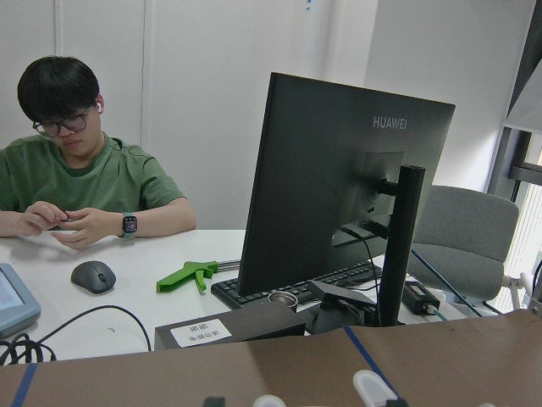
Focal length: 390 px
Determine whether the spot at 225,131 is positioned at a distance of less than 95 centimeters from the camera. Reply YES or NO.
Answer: NO
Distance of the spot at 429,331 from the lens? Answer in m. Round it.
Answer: 0.59 meters
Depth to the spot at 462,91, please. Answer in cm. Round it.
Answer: 201 centimeters
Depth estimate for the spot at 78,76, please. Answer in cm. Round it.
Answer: 97 centimeters
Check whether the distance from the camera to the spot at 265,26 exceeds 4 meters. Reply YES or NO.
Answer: NO
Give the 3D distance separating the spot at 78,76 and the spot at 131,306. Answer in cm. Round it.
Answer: 60 centimeters
